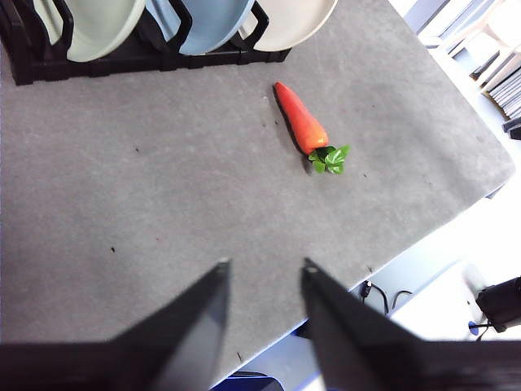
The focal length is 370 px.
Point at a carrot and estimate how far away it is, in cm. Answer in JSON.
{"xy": [312, 138], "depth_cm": 52.4}
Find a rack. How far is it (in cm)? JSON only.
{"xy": [37, 60], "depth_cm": 39.2}
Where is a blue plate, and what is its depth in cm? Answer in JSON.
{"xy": [217, 19], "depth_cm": 46.5}
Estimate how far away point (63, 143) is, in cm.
38.4
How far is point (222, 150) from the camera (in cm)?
47.7
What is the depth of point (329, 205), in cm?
52.1
